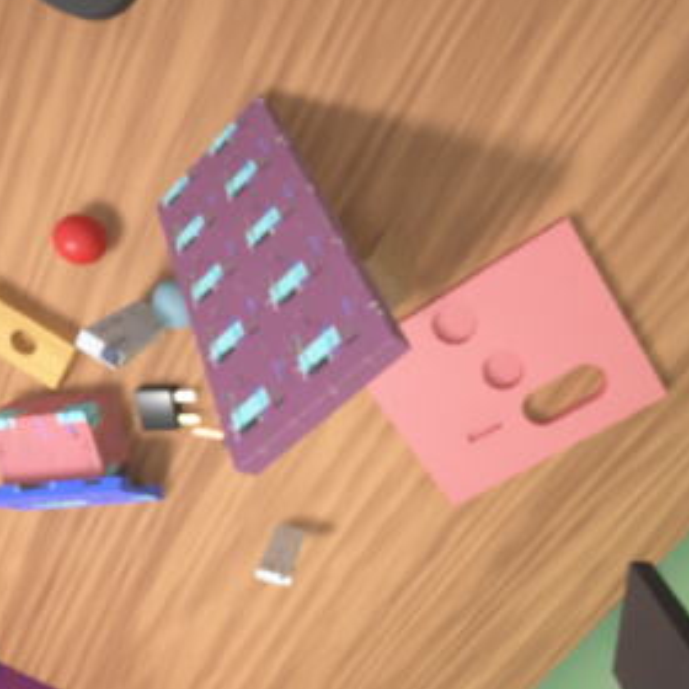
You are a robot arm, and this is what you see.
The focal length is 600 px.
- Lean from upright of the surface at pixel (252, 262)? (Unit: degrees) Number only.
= 41
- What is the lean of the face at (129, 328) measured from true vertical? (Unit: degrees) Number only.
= 0
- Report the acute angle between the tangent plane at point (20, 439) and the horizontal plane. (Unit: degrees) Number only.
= 0
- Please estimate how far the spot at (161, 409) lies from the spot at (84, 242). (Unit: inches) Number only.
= 6
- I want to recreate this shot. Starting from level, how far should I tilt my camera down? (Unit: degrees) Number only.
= 70
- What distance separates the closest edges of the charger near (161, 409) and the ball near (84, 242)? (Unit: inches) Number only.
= 4
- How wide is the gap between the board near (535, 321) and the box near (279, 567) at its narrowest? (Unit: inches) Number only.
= 5
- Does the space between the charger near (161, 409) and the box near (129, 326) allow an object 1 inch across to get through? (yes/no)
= Yes.
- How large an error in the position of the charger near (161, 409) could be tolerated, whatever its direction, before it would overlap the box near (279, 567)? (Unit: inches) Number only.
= 5
